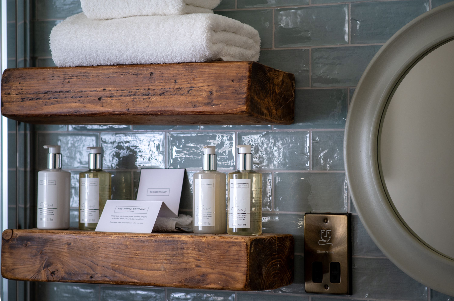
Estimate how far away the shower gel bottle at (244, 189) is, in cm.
180.0
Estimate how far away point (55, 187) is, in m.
1.870
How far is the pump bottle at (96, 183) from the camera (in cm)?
188.2
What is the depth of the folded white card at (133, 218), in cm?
183.0
